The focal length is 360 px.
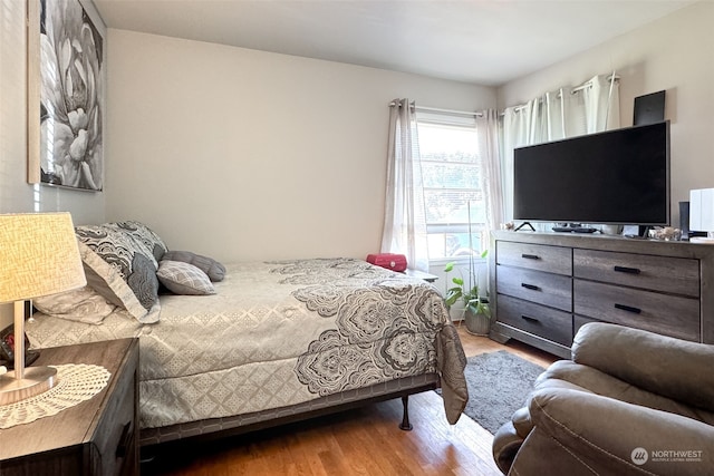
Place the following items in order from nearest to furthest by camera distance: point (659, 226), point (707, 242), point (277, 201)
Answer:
point (707, 242) → point (659, 226) → point (277, 201)

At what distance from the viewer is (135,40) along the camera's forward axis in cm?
278

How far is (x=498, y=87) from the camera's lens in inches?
159

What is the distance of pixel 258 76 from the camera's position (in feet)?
10.2

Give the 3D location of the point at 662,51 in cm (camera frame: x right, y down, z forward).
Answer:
(220, -134, 262)

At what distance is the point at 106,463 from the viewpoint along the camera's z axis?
2.87ft

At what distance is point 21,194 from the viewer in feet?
5.06

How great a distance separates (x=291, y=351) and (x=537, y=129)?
3.09 metres

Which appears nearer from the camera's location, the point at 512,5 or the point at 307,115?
the point at 512,5

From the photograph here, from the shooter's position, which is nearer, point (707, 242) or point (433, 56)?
point (707, 242)

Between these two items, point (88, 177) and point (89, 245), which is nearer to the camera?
point (89, 245)

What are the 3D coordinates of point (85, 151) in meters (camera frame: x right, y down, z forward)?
(-1.68, -0.54, 2.26)

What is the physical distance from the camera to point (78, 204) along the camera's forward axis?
7.34 feet

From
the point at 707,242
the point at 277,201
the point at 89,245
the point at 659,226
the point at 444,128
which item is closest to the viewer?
the point at 89,245

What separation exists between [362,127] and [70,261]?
9.37 feet

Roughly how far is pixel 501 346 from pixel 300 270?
194 cm

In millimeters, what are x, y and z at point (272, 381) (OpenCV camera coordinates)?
(-383, 654, 1653)

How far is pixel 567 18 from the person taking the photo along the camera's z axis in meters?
2.62

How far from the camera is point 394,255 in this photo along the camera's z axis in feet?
10.9

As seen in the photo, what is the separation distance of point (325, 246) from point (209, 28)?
1.96 m

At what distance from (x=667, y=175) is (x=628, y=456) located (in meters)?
2.26

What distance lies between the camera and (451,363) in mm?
1892

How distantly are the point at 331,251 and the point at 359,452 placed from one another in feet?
6.18
